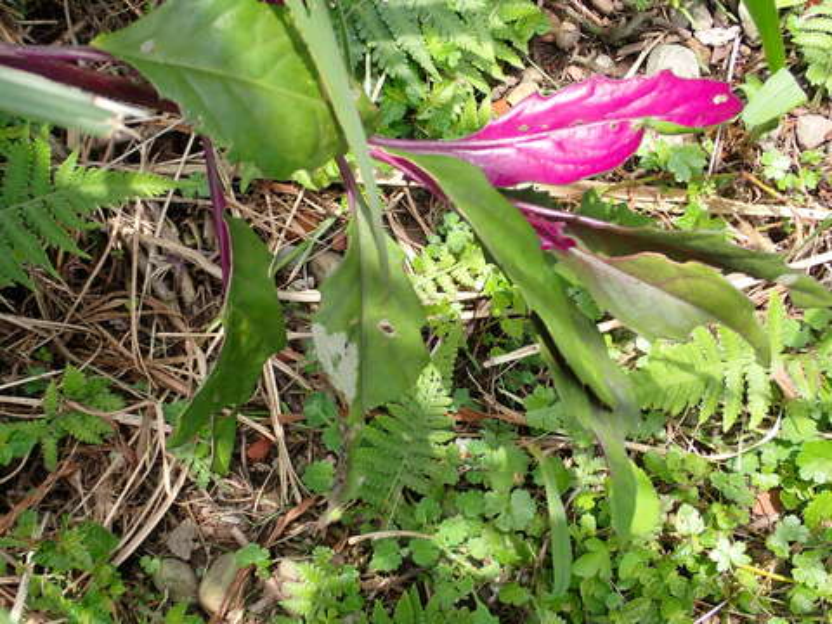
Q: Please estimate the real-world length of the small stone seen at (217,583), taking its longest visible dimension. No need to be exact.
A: My estimate is 1 inch.
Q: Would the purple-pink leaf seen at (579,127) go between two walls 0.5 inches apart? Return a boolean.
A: false
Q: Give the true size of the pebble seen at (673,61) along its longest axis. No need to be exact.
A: I'd guess 1 inch.
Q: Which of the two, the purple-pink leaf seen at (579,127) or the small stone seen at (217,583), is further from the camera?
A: The small stone lies farther out.
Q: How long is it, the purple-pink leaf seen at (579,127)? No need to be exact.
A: It comes to about 5 inches.
